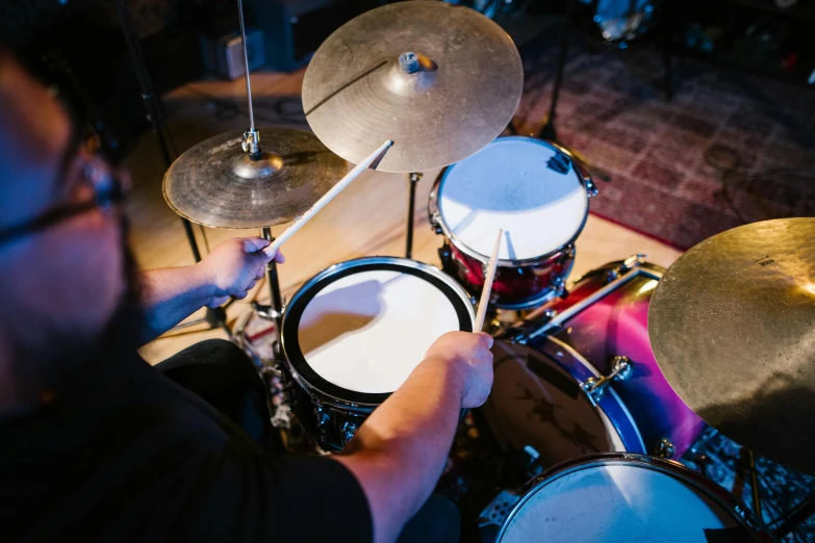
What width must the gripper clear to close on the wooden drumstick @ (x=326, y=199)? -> 0.6 inches
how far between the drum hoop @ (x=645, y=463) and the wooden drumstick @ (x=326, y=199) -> 25.8 inches
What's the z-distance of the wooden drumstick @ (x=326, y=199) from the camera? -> 42.8 inches
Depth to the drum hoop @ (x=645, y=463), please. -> 37.7 inches
